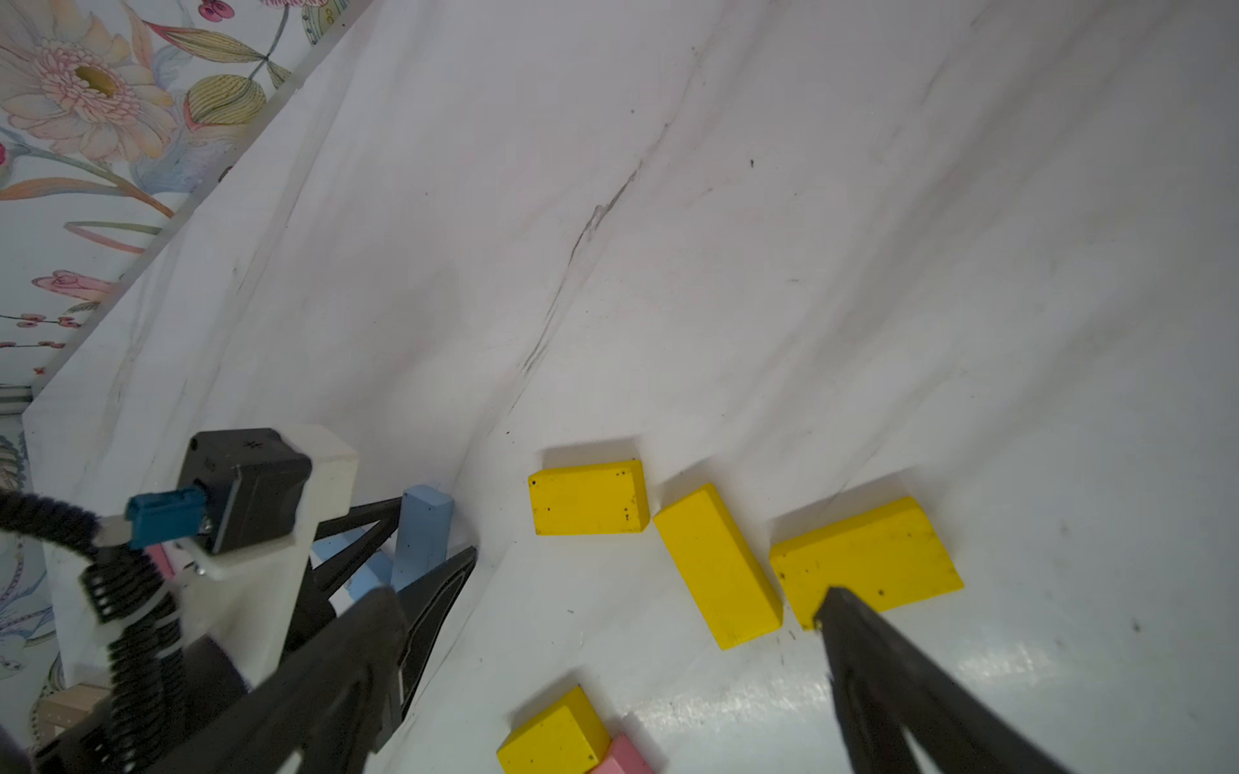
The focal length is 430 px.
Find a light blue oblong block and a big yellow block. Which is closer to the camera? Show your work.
Light blue oblong block: at (428, 506), depth ≈ 25.8 cm
Big yellow block: at (591, 498), depth ≈ 21.9 cm
Comparison: 21.9 < 25.8
Closer to the camera: big yellow block
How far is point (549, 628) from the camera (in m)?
0.246
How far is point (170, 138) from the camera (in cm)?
38.4
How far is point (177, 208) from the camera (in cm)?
44.2
